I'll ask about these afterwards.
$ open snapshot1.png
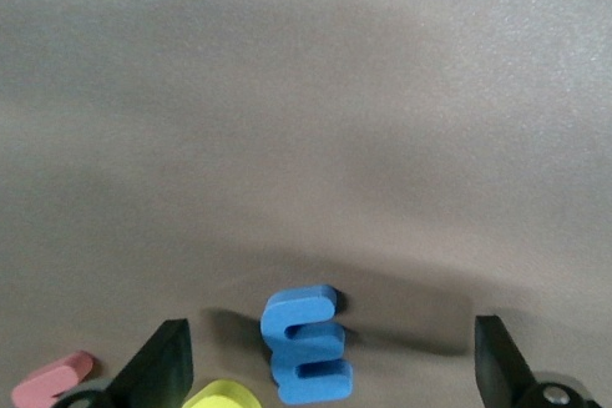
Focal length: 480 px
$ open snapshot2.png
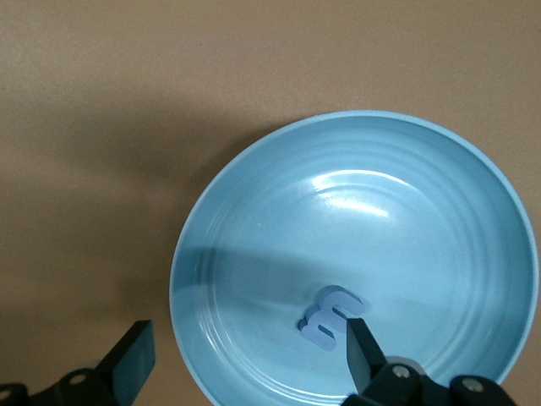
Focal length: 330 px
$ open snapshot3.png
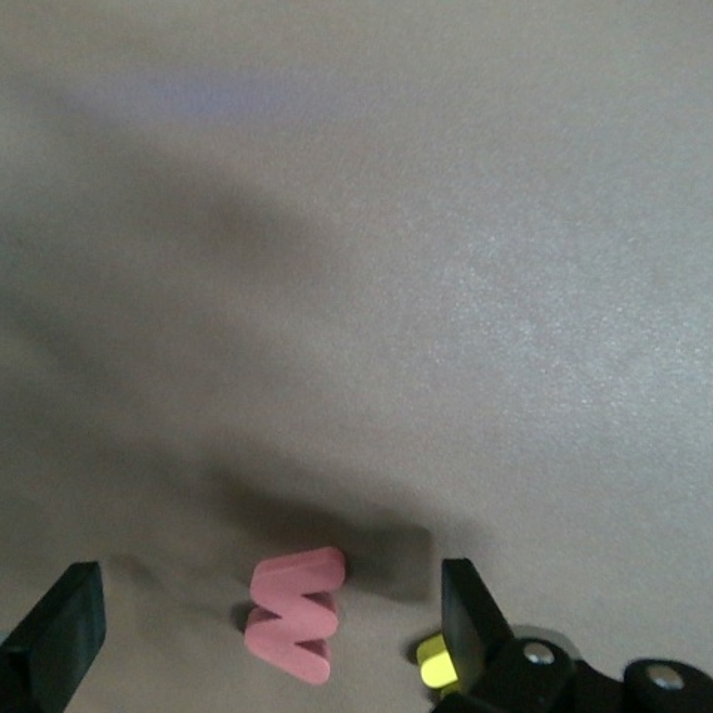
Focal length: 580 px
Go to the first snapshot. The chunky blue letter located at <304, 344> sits 1.9 cm from the gripper's fingertips.
